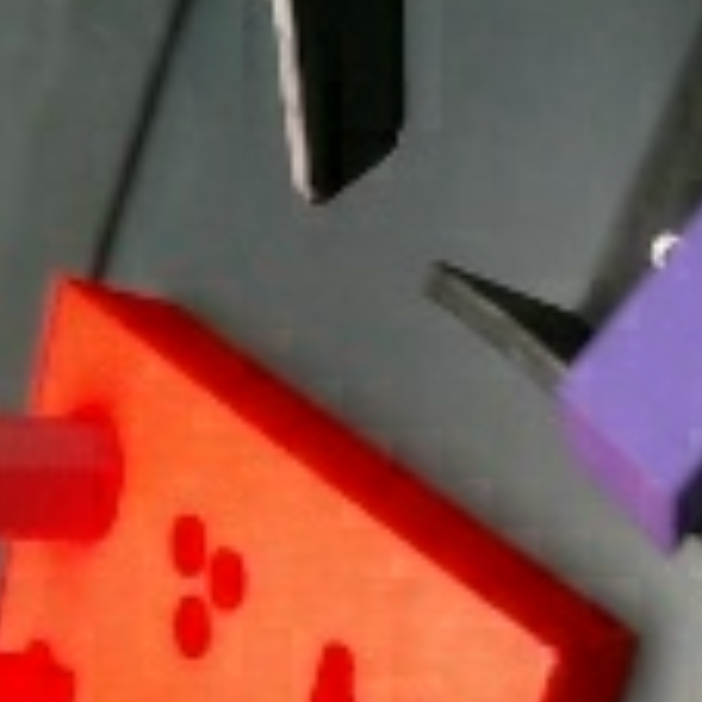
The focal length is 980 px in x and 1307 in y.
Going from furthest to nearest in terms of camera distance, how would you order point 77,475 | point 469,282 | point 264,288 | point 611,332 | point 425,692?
point 264,288
point 77,475
point 425,692
point 469,282
point 611,332

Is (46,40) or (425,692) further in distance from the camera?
(46,40)

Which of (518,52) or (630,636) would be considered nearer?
(630,636)

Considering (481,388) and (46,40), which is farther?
(46,40)

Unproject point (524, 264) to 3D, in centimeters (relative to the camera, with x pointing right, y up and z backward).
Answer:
(5.4, 2.0, -30.3)

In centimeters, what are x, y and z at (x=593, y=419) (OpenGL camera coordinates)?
(4.9, -1.0, -19.4)

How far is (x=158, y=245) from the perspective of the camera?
1.383 feet

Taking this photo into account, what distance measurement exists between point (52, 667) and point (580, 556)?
0.647 feet

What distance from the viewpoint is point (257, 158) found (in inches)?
15.20

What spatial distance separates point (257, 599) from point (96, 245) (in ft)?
0.60

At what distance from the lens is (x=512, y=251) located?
307 millimetres

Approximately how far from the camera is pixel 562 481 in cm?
28.8

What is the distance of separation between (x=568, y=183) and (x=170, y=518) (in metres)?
0.15

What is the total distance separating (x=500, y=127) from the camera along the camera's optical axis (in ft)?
1.03

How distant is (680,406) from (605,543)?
0.09m

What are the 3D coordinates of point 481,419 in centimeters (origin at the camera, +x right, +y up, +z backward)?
(4.2, -1.6, -30.9)

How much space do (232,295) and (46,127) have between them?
0.326ft

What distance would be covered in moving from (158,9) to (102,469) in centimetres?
15.0

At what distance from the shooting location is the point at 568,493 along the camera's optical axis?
11.28 inches

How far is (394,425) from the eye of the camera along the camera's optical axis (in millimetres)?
332

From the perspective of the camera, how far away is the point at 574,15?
0.982 ft

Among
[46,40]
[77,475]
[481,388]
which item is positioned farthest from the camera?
[46,40]

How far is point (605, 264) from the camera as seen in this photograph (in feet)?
0.91
